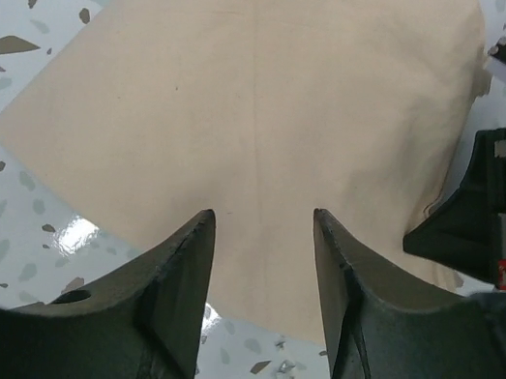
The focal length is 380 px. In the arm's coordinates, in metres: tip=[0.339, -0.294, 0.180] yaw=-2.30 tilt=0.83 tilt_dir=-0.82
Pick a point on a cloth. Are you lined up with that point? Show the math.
Cloth: pixel (281, 72)
Where the gripper would land if lowered straight down: (253, 178)
Offset right in the image ≈ 0.023 m
Offset up in the image ≈ 0.086 m
Image right, in the arm's axes = (cos(yaw), sin(yaw)) = (cos(-2.30), sin(-2.30)) = (-0.666, -0.746)
Image up, in the arm's axes = (-sin(yaw), cos(yaw)) = (0.746, -0.666)
Move = offset right × image right + offset up × image up = 0.023 × (-0.666, -0.746) + 0.086 × (0.746, -0.666) = (0.049, -0.074) m
New position = tip + move = (0.339, -0.294) + (0.049, -0.074) = (0.388, -0.368) m
Length of the move = √(0.049² + (-0.074)²) = 0.089 m
Lined up (within 0.02 m)? 0.089 ≥ 0.02, so no
